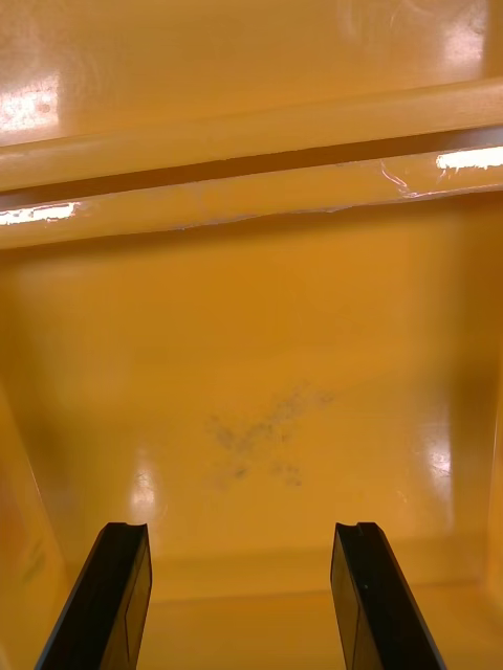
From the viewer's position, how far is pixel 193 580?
0.297 m

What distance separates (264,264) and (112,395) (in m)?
0.121

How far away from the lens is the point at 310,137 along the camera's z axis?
149 millimetres

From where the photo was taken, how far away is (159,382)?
249 millimetres

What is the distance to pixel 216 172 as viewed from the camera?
153mm

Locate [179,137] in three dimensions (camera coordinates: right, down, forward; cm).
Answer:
(-2.3, -7.2, 15.1)

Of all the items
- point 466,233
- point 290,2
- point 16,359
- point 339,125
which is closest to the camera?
point 339,125

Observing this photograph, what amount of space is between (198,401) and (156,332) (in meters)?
0.049

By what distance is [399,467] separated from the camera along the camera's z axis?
26.4 centimetres

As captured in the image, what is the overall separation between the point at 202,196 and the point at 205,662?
0.952 feet

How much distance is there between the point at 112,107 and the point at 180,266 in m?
0.085

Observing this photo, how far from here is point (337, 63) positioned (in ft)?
0.642

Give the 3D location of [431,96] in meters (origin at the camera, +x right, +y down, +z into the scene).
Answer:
(0.067, -0.084, 0.144)

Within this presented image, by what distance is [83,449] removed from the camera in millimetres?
265

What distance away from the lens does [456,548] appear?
0.283 meters

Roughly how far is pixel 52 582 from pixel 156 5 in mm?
351

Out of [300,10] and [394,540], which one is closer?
[300,10]

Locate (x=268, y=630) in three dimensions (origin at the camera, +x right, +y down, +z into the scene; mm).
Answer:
(18, 204, 281)

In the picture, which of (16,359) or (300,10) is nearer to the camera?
(300,10)

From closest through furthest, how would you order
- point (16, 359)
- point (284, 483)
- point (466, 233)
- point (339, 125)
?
point (339, 125)
point (466, 233)
point (16, 359)
point (284, 483)

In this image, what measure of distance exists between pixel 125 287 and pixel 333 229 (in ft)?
0.388

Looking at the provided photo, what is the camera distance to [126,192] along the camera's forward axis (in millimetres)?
154

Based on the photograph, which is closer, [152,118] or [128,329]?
[152,118]
